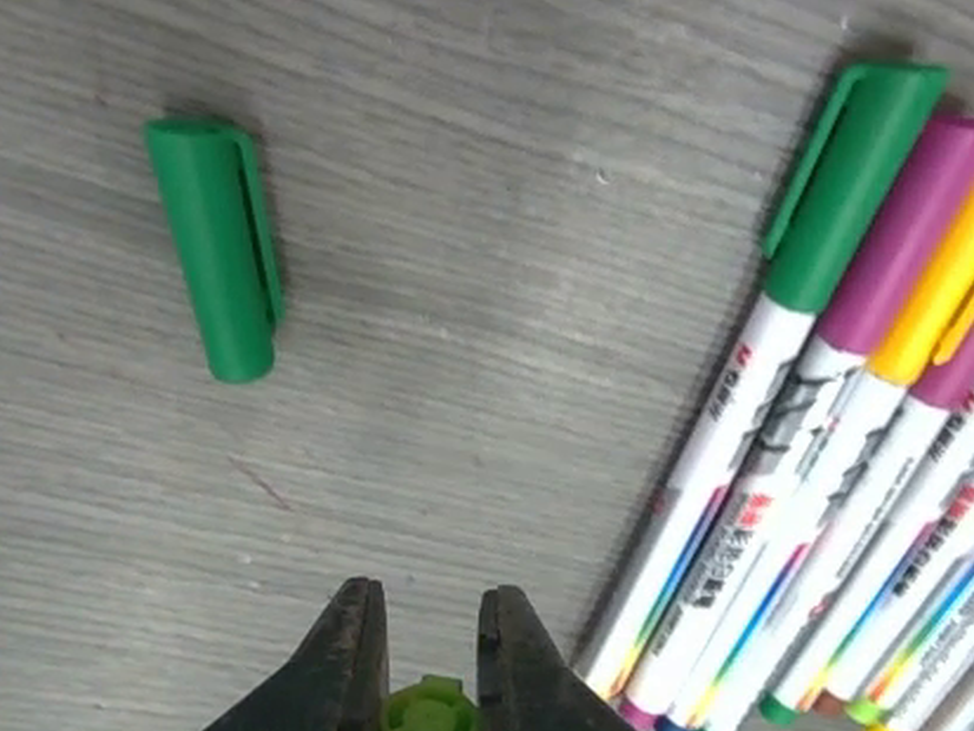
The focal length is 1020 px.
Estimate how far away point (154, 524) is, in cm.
19.3
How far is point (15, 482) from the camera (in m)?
0.183
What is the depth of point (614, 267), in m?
0.176
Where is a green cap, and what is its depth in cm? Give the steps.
Location: (201, 154)
Opposite edges: (193, 119), (263, 371)
Apparent size = √((263 - 193)² + (371 - 119)²) = 262 px
True size ≈ 4.0 cm
Depth = focal length × true size / apparent size = 1020 × 4.0 / 262 = 15.6 cm
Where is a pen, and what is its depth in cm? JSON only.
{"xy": [826, 397], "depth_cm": 18.7}
